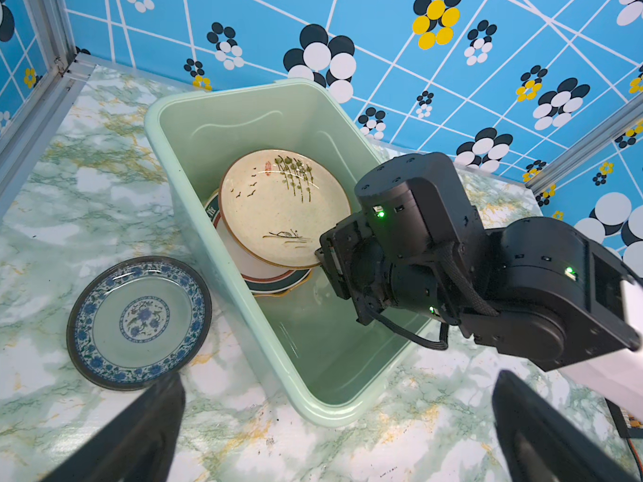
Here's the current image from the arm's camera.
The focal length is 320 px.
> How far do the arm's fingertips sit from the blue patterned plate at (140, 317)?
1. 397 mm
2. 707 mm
1
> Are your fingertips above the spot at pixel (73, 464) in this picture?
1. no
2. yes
2
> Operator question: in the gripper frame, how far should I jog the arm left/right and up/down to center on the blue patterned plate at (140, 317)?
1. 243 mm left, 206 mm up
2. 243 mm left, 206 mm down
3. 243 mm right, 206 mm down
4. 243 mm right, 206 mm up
2
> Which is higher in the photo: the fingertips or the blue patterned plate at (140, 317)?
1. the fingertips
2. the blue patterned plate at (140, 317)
2
